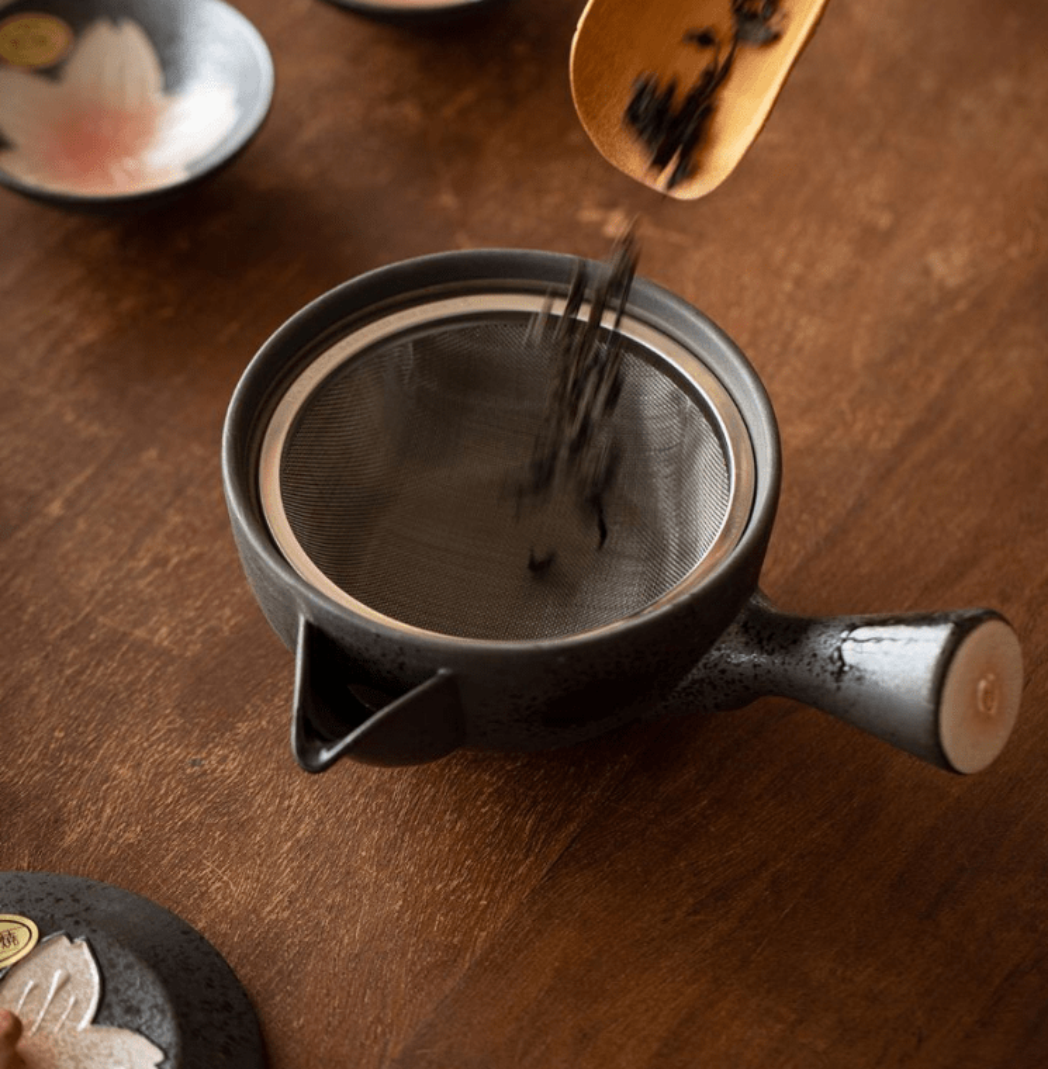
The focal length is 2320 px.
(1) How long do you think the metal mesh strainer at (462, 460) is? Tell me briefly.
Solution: 3.5 inches end to end.
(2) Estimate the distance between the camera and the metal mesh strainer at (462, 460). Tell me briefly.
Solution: Maybe 17.1 inches.
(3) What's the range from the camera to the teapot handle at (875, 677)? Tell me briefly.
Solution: It's roughly 14.3 inches from the lens.
